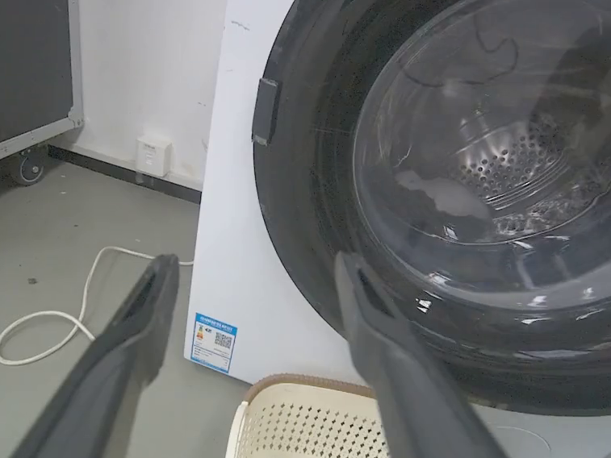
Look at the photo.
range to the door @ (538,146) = 422 mm
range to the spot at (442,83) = 406 mm
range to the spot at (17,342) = 619 mm
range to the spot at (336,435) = 559 mm
